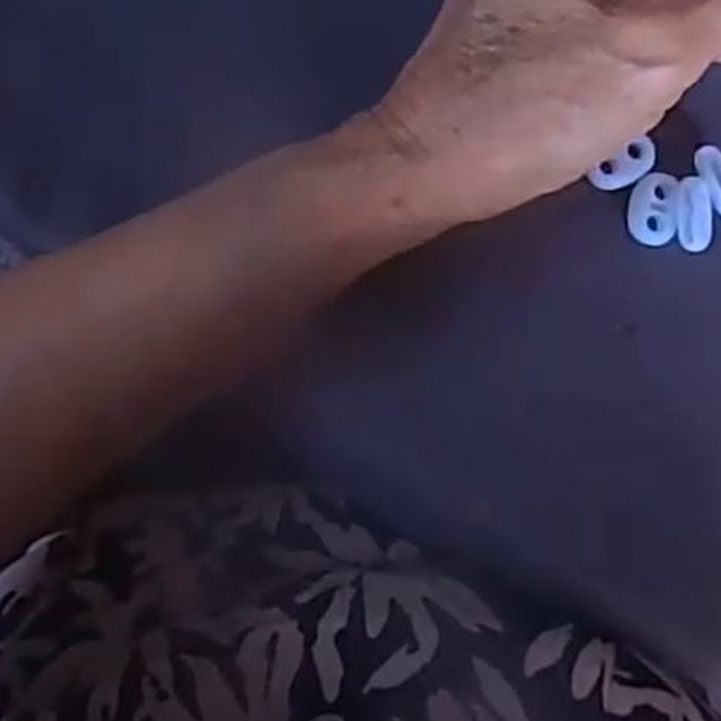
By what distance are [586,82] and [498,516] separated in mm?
142

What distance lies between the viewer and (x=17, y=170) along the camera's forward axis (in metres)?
0.287

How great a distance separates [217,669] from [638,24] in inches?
8.28

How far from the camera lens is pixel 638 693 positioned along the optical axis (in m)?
0.298

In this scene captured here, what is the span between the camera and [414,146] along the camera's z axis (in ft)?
0.735

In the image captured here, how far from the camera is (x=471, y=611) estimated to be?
0.301m

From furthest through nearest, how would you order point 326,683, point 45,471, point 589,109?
point 326,683, point 45,471, point 589,109

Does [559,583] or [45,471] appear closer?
[45,471]

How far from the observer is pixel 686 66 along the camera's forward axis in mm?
215

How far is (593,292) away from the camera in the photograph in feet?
0.975

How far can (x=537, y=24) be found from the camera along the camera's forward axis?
0.707ft

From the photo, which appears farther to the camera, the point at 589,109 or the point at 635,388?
the point at 635,388

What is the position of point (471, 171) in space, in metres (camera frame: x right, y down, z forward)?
(0.026, -0.045, 0.223)

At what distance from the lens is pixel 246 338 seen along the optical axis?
25.0 centimetres

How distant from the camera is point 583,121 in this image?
0.718 feet

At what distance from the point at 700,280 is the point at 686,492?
2.48 inches

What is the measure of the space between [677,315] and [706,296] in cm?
1.1

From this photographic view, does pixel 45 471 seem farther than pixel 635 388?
No

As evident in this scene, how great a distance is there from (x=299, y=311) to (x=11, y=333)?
0.242 feet

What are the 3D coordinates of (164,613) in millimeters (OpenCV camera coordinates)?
(-64, 80, 328)

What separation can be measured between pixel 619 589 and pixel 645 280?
9.1 centimetres

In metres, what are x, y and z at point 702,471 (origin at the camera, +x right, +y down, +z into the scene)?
(0.101, 0.031, 0.295)

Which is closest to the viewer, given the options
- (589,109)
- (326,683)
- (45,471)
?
(589,109)
